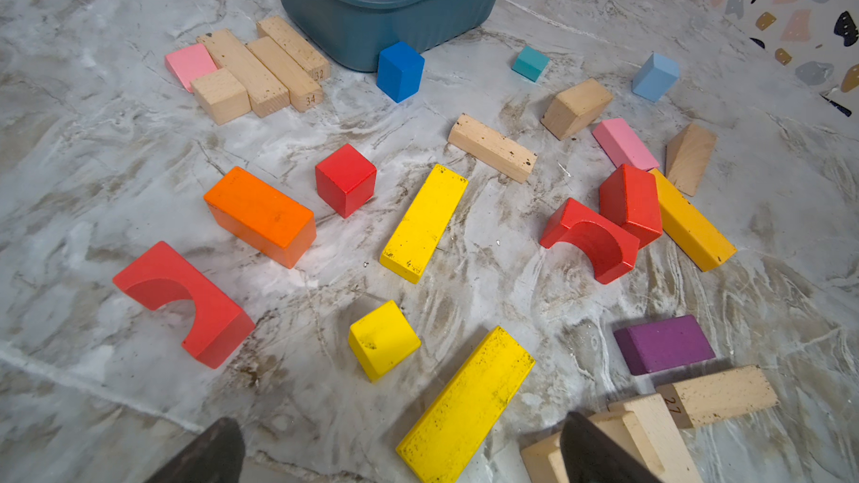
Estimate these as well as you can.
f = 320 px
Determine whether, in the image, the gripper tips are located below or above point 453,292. below
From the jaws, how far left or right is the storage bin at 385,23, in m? 0.013 left
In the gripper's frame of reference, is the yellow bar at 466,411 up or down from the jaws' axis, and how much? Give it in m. 0.059 down
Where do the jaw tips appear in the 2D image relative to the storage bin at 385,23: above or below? below
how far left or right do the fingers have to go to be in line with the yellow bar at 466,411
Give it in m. 0.034 right
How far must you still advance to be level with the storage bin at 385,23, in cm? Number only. 24.1
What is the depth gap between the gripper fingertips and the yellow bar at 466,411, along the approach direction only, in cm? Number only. 5.1
